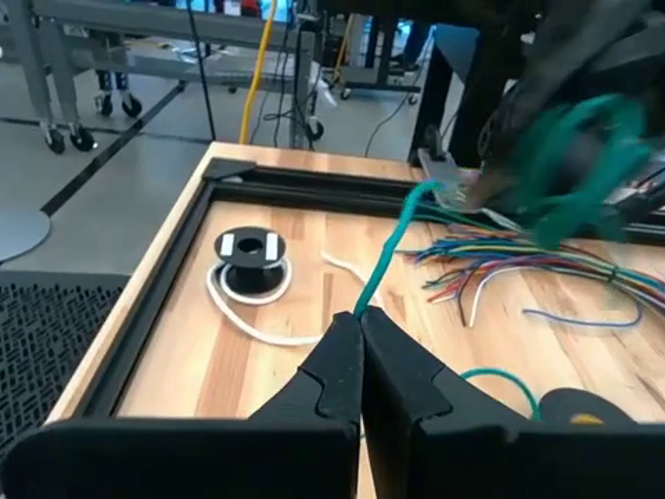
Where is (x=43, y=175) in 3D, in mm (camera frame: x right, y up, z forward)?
(-1344, 345, 2036)

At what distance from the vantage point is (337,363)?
7.5cm

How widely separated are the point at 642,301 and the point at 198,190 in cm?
50.5

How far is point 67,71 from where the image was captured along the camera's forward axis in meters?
2.098

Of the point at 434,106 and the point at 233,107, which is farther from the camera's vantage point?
the point at 233,107

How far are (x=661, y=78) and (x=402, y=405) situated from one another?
184mm

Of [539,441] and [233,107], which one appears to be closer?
[539,441]

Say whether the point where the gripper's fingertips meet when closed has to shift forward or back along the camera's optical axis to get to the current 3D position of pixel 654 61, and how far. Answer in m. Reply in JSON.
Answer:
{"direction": "forward", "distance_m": 0.044}

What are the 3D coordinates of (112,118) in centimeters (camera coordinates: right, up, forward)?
(-133.3, 79.4, 267.6)

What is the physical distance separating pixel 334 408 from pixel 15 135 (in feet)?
9.580

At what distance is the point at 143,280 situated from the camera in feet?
1.296

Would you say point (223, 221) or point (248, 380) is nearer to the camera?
point (248, 380)

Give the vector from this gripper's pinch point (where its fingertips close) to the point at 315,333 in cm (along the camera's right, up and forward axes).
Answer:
(-2.2, -5.2, 27.9)

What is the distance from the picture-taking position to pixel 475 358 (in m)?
0.388

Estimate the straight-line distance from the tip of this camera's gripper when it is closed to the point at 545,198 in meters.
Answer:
0.081

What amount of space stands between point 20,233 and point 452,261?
171.7 cm

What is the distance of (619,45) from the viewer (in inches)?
5.89

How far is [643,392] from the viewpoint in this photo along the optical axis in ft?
1.239

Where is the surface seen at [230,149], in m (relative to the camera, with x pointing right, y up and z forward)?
(-0.157, 0.154, 0.688)

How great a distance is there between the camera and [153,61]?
2.255 metres

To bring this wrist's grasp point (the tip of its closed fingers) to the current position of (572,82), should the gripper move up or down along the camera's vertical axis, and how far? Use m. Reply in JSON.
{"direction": "up", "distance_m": 0.073}

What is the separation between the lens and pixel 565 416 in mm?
324

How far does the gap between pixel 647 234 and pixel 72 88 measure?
2.426m

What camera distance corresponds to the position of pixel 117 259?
1.600 metres

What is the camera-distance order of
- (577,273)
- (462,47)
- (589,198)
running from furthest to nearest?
1. (462,47)
2. (577,273)
3. (589,198)

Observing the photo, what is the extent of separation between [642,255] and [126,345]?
59.0 cm

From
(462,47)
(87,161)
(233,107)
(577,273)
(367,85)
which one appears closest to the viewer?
(577,273)
